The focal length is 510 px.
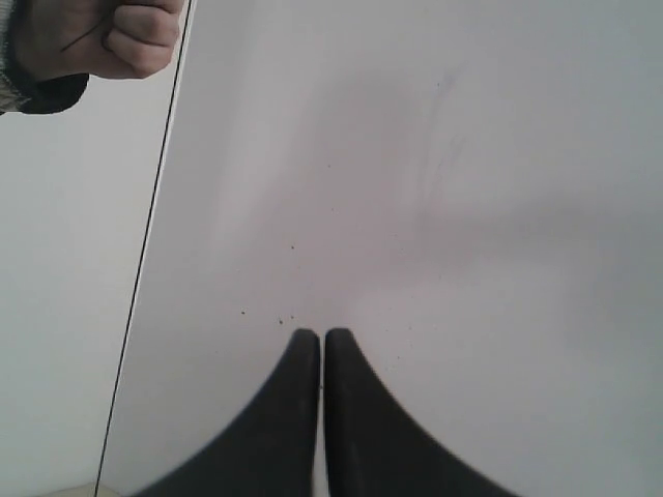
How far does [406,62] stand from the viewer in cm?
94.6

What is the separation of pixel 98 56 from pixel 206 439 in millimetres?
798

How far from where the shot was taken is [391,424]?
0.256ft

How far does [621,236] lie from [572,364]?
0.19m

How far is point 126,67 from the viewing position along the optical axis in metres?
0.41

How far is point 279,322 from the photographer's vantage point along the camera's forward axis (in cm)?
96.5

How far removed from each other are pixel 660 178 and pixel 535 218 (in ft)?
0.55

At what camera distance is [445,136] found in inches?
34.67

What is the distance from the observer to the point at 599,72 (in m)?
0.78

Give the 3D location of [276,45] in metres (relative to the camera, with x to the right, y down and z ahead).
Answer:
(-0.116, -0.387, 1.093)

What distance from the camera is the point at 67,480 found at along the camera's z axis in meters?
1.06

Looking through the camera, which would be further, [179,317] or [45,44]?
[179,317]

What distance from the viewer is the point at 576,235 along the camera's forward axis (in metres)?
0.75

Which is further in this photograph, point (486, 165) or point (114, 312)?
point (114, 312)

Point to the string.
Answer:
(143, 260)

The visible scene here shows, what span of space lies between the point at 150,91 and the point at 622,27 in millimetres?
902

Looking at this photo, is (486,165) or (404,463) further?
(486,165)

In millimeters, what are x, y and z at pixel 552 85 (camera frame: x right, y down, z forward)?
(350, -222, 812)
